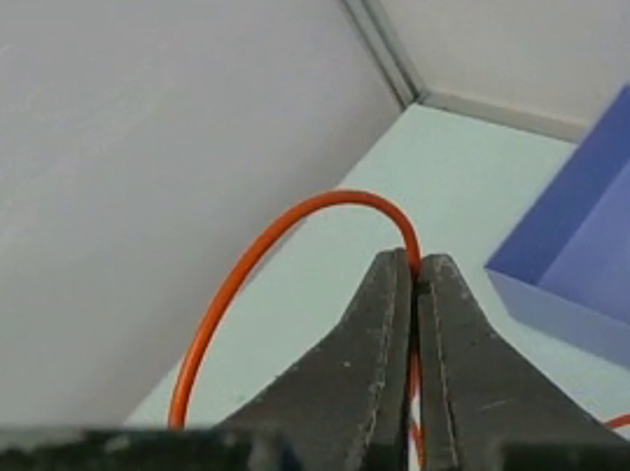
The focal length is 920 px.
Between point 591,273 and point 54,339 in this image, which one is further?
point 54,339

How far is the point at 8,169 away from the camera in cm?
82.5

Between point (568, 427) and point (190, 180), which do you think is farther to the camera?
point (190, 180)

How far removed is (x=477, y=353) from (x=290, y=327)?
31.23 inches

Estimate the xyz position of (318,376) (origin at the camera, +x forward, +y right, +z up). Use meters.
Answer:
(0.093, 0.001, -0.014)

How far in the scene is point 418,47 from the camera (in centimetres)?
99.1

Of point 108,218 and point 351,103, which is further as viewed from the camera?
point 351,103

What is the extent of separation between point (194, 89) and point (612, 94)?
40.4 centimetres

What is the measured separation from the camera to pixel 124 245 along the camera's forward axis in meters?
0.915

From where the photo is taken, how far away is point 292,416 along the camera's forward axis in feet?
0.272

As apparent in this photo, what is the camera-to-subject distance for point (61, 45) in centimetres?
82.0

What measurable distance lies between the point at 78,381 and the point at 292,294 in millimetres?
223

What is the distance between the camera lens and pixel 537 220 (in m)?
0.741

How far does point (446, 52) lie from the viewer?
96.0 centimetres

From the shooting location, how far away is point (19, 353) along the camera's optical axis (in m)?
0.883

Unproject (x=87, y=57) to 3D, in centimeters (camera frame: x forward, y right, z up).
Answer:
(83.6, -20.2, 16.1)

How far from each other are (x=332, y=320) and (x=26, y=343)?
282 millimetres
